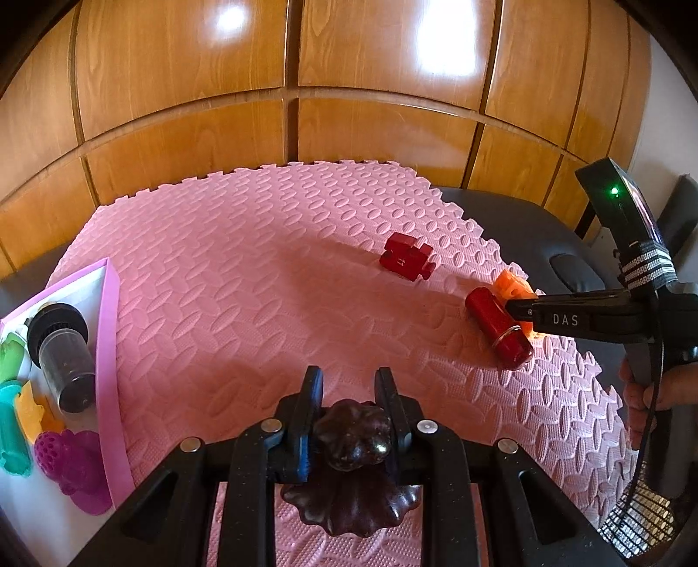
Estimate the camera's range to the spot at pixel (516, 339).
16.4 centimetres
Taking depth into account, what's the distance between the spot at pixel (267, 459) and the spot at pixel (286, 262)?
19.2 centimetres
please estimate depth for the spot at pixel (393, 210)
31.9 centimetres
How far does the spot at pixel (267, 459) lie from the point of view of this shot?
6.0 centimetres
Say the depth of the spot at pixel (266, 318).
18.8 centimetres
